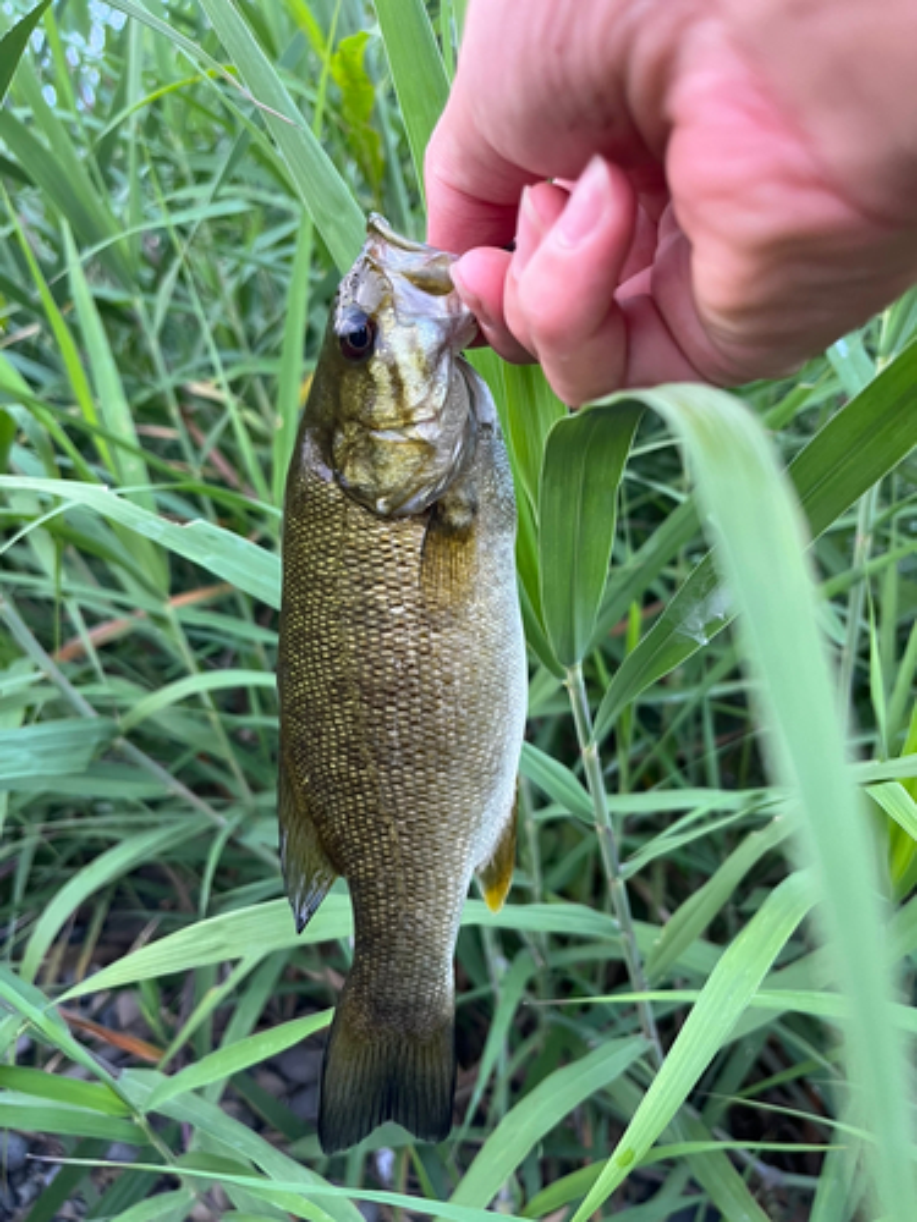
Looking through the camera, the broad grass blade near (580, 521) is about 21.0 cm away.
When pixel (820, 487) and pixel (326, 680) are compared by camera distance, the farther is pixel (326, 680).
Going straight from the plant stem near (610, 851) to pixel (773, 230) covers 15.8 cm.
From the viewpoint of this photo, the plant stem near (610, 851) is 26.1 cm away.
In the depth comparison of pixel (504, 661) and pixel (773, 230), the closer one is pixel (773, 230).
